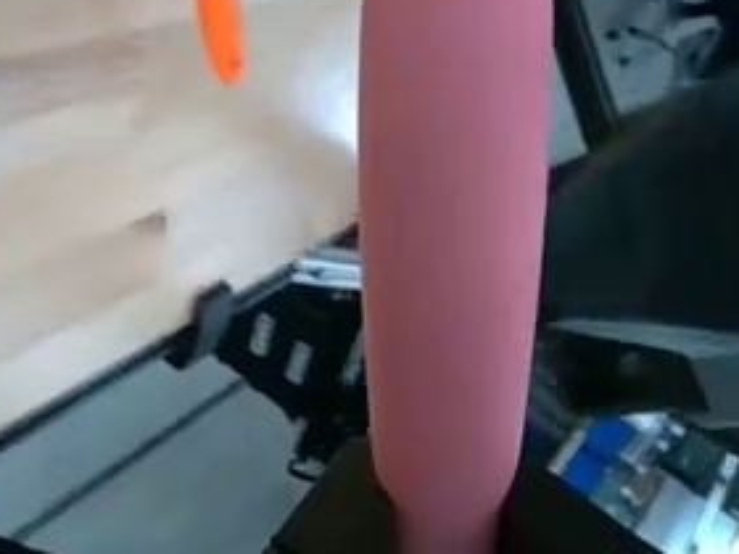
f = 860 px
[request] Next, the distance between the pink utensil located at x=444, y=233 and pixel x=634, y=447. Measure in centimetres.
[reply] roughly 546.7 cm
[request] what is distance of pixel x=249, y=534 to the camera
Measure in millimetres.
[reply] About 4026 mm.
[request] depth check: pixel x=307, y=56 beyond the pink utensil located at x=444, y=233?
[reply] yes
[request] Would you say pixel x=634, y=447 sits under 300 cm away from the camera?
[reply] no
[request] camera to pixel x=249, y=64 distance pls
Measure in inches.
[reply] Close to 15.5 in.
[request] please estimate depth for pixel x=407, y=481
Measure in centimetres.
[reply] Its depth is about 9.0 cm.
